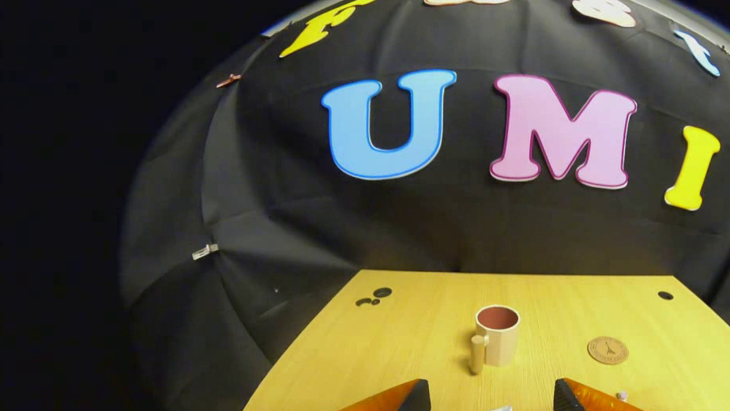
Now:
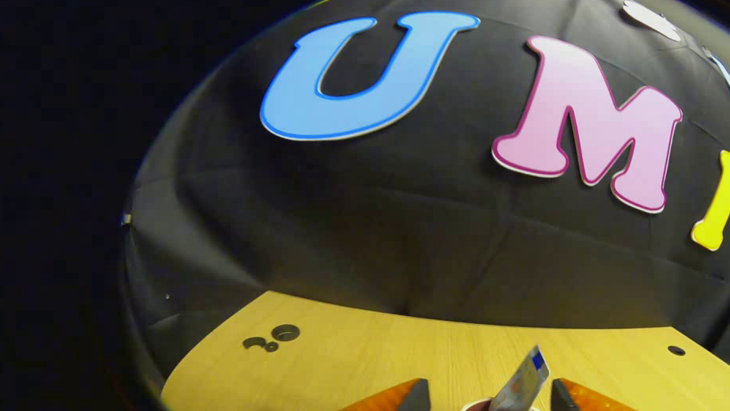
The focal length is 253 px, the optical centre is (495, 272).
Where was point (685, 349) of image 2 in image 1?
[673, 294]
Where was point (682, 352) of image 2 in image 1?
[671, 296]
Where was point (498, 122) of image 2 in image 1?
[489, 151]
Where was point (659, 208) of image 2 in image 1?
[622, 184]
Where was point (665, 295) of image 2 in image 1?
[650, 248]
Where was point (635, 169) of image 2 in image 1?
[594, 160]
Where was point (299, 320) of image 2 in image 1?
[388, 284]
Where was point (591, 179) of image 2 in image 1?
[559, 175]
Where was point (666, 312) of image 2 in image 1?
[663, 260]
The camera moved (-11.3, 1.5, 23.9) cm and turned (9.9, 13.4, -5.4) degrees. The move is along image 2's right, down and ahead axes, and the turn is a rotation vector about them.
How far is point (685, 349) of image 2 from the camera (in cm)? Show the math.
Match in image 1: (673, 294)
Lens distortion: too large to triangulate
Depth by eye ~ 48.2 cm
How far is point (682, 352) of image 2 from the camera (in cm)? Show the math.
Match in image 1: (671, 296)
Lens distortion: too large to triangulate
Depth by eye ~ 46.9 cm
